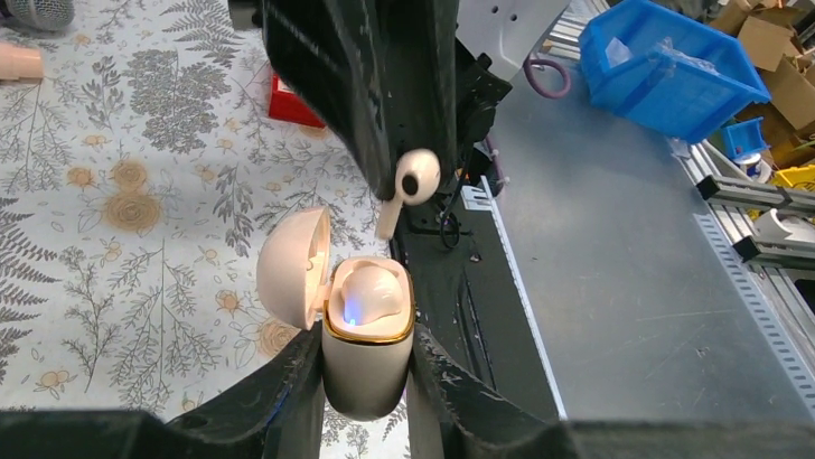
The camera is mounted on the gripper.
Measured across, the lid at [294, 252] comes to 0.017 m.
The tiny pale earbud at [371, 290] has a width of 0.014 m.
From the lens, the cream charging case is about 0.109 m away.
